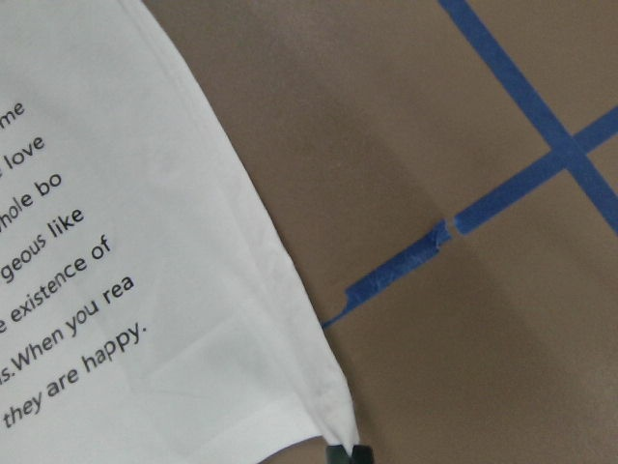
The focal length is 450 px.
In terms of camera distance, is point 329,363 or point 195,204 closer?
point 329,363

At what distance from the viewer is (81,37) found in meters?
0.236

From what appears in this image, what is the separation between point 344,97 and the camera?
0.217m

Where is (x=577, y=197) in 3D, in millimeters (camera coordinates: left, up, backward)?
(-120, 15, -200)

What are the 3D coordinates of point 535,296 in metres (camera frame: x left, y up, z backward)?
(-0.101, -0.030, -0.200)

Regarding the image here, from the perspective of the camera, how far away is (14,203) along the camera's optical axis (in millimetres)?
235

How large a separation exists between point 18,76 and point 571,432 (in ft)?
1.067

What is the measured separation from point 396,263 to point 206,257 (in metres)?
0.092

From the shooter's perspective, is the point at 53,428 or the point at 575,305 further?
the point at 53,428

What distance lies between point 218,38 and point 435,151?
0.402ft

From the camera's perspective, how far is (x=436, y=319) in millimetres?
206

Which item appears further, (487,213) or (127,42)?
(127,42)

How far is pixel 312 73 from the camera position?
0.220 meters

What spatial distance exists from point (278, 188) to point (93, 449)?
16.0 centimetres

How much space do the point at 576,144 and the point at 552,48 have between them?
0.046 metres

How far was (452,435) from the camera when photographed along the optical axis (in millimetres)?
203

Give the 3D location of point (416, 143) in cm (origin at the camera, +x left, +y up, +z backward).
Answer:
(-5.0, 4.1, -21.1)

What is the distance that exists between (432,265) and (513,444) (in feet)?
0.285

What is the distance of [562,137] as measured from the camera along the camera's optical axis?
202 millimetres

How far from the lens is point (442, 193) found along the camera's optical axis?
0.208 meters

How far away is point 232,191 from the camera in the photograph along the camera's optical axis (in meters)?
0.218
